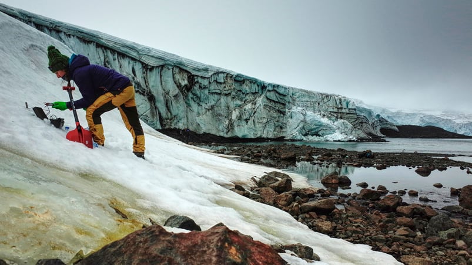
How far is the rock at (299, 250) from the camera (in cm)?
274.0
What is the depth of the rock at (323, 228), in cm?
468.4
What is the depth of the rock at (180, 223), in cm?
232.8
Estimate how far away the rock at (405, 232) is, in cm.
460.5
